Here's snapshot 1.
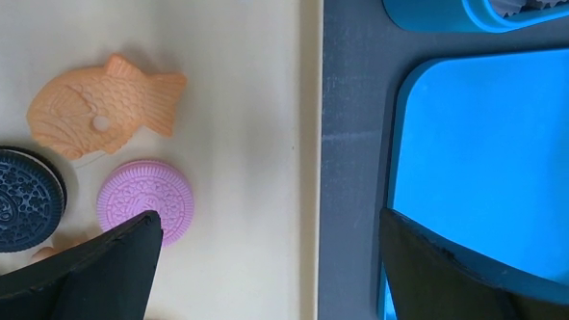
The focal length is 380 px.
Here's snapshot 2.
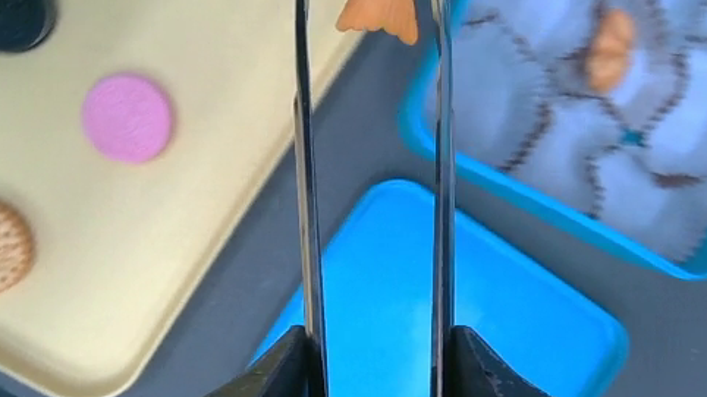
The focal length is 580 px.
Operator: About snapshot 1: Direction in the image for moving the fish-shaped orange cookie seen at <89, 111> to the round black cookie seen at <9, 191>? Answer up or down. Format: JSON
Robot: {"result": "down"}
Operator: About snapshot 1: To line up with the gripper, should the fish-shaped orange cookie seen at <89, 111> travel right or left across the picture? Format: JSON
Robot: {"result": "right"}
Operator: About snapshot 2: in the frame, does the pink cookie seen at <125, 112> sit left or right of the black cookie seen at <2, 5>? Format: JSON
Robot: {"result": "right"}
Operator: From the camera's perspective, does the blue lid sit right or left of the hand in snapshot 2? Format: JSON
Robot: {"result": "right"}
